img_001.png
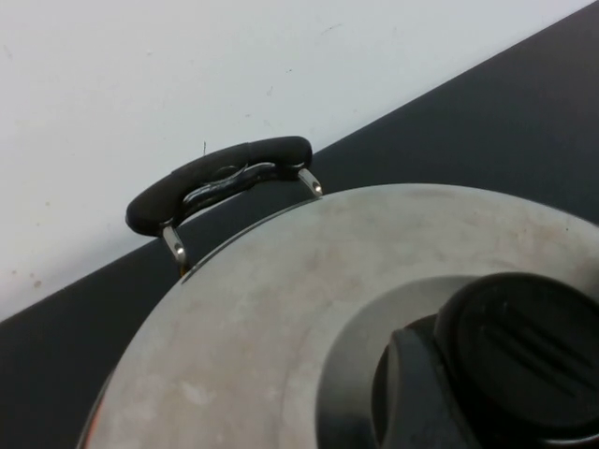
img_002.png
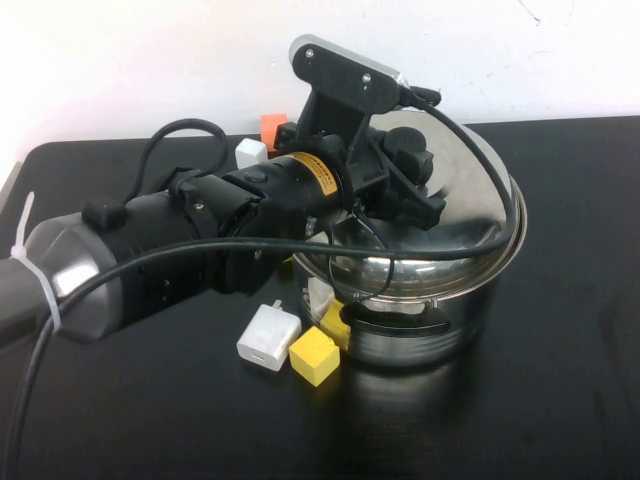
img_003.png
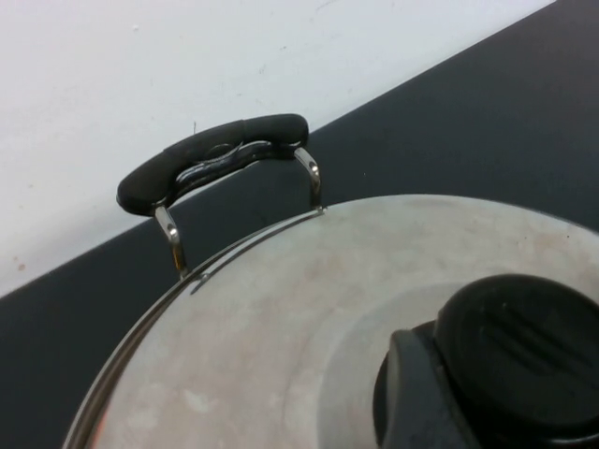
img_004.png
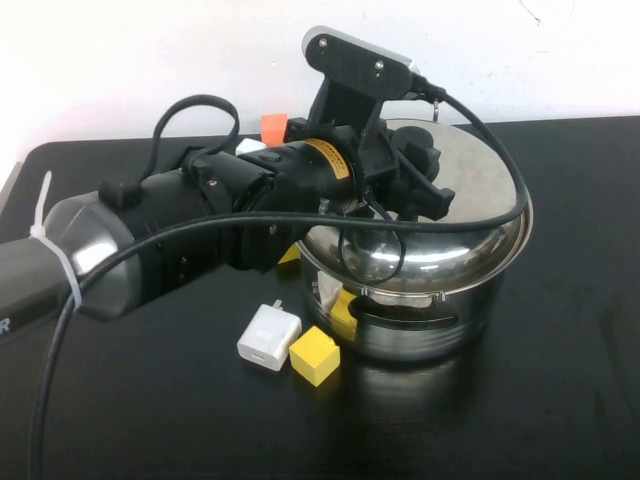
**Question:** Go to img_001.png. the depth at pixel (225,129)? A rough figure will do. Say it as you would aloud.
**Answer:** Forty centimetres.

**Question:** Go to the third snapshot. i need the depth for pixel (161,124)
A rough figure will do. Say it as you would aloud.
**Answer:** Thirty-seven centimetres.

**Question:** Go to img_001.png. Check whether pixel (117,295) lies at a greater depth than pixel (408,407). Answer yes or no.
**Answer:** Yes.

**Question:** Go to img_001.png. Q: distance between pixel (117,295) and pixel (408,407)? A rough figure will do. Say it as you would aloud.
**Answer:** Thirty-five centimetres.

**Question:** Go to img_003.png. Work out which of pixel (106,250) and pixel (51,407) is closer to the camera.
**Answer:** Pixel (51,407).

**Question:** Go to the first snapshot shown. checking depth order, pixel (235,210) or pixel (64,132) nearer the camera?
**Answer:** Pixel (64,132).

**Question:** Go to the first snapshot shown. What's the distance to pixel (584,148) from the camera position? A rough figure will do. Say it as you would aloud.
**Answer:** Forty-six centimetres.

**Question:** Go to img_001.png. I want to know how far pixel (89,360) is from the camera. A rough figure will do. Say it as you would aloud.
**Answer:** Thirty-six centimetres.

